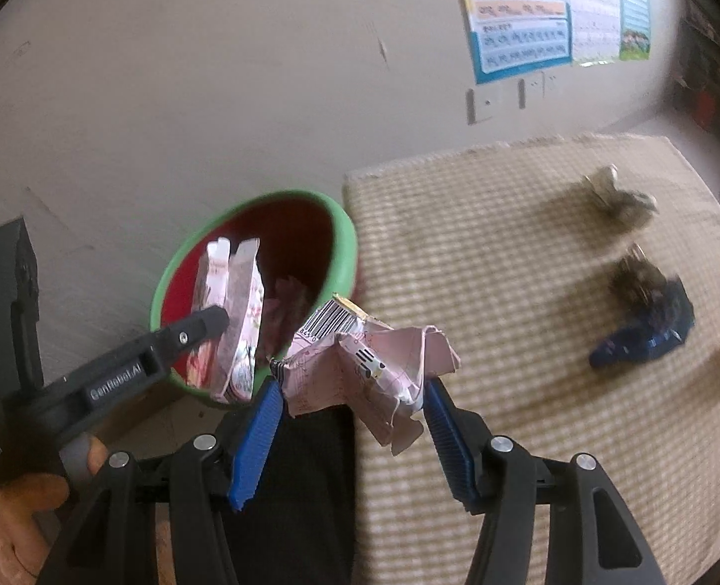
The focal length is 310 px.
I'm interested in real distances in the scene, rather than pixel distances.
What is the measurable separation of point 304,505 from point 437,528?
0.10 metres

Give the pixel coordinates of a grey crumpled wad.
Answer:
[620, 197]

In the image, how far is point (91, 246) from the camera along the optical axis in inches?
15.14

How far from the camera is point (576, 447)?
0.15m

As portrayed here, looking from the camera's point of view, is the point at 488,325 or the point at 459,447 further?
the point at 488,325

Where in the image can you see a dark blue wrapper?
(649, 332)

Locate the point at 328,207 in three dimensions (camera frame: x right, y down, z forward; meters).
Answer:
(-0.029, -0.080, 0.277)

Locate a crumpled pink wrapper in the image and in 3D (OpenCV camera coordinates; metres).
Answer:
(375, 366), at (0.006, 0.025, 0.103)

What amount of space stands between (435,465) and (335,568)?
0.11m

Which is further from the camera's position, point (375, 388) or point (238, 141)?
point (238, 141)

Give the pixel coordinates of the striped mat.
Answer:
(500, 272)

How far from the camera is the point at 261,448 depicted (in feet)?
0.28

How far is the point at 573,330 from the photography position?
196mm

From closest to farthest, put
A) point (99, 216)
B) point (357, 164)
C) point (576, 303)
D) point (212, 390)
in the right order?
point (212, 390) < point (576, 303) < point (99, 216) < point (357, 164)

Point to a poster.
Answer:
(540, 23)

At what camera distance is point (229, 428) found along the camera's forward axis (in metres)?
0.08

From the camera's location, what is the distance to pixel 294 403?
0.385 ft

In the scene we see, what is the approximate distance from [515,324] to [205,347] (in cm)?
21.9

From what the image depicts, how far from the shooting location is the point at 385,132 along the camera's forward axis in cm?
52.1

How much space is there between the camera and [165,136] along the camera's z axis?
0.34m

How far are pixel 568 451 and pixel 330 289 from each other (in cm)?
21.4

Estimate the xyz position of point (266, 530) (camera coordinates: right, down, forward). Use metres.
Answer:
(-0.068, 0.173, 0.166)
